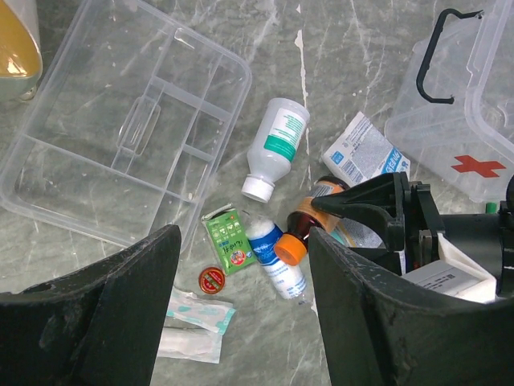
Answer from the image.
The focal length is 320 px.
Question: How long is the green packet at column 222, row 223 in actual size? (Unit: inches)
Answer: Around 2.4 inches long.

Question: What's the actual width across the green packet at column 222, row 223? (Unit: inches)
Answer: Roughly 1.3 inches.

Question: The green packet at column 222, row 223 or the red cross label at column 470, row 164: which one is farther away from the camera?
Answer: The more distant is the red cross label.

